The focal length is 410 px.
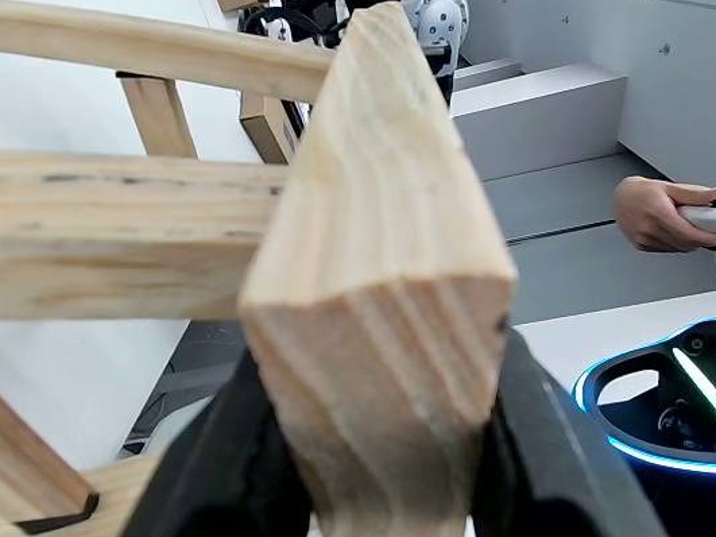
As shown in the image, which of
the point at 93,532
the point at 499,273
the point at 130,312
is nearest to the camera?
the point at 499,273

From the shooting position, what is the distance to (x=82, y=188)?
0.07 m

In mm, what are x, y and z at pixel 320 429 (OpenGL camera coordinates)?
(-5, -23, -57)

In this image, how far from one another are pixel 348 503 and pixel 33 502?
0.12 m

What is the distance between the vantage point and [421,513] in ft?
0.21

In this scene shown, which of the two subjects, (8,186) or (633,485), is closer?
(633,485)

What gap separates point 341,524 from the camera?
0.07 meters

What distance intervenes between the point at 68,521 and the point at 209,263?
0.14 metres

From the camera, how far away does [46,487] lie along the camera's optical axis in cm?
12.6

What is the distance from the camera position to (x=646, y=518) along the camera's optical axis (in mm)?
50

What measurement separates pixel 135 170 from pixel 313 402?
2.30 inches

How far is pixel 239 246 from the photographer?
0.07m

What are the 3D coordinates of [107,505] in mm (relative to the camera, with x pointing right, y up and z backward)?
(-91, -86, -140)

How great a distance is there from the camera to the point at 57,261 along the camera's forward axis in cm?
6.7

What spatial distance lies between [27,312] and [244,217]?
1.68 inches

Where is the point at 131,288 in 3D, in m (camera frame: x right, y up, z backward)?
(-0.039, -0.003, -0.071)

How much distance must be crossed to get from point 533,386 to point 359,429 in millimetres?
27

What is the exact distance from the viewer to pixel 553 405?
0.192 feet

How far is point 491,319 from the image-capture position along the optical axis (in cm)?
5.3

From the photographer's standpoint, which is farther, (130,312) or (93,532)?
(93,532)

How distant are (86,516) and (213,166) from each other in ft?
0.45

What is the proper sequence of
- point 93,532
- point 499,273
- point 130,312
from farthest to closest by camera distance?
point 93,532 → point 130,312 → point 499,273

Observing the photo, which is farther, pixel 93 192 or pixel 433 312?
pixel 93 192
